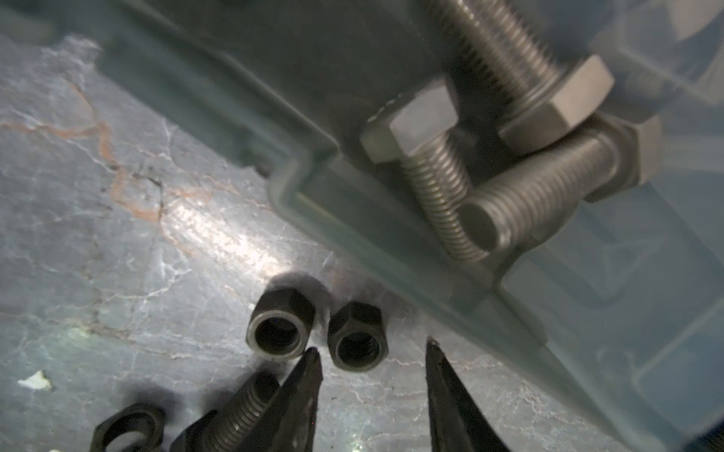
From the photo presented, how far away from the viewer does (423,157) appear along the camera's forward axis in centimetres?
6.4

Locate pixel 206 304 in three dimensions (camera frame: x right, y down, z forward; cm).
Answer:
(-5.9, 2.9, 9.4)

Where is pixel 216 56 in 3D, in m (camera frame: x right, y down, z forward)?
(-0.041, -0.042, 0.070)

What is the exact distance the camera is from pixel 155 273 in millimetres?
89

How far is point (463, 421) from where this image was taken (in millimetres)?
63

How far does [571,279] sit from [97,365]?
0.619 ft

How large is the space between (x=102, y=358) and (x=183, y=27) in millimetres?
115

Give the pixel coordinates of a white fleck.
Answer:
(37,379)

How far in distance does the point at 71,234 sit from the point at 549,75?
0.481 ft

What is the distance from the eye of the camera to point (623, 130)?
0.060 metres

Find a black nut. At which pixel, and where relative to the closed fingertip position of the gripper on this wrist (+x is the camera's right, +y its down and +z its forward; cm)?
[358,338], offset (-0.8, -0.8, 0.4)

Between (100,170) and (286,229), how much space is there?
0.058 m

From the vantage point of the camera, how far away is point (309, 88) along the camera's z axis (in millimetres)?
74

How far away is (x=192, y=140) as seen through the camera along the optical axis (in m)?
0.078

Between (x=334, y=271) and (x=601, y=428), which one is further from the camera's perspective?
(x=601, y=428)

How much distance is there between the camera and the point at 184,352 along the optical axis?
3.93 inches

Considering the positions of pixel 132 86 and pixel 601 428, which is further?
pixel 601 428

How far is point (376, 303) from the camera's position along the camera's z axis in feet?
0.327

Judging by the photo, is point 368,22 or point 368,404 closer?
point 368,22

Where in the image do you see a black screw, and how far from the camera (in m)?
(242,411), 0.092 m
